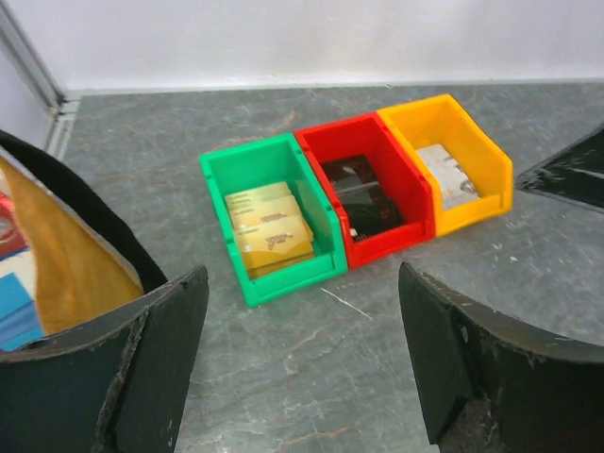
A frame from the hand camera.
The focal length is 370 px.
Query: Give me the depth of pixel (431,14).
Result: Close to 582mm.
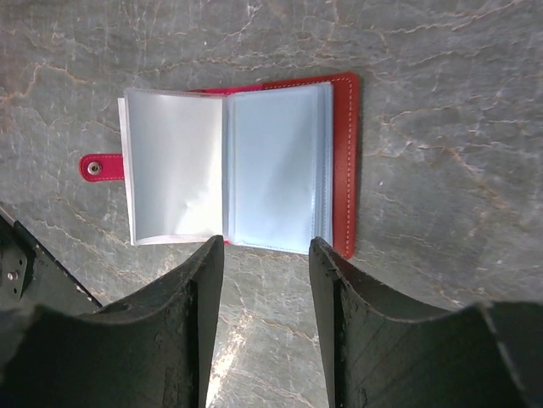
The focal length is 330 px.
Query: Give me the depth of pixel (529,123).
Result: Close to 148mm.
